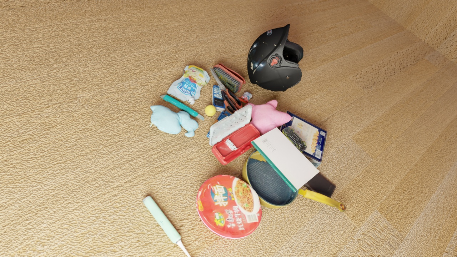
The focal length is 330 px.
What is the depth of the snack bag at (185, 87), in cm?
124.0
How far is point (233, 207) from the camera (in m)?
0.894
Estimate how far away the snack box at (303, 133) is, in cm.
123.4
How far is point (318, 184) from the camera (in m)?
1.125
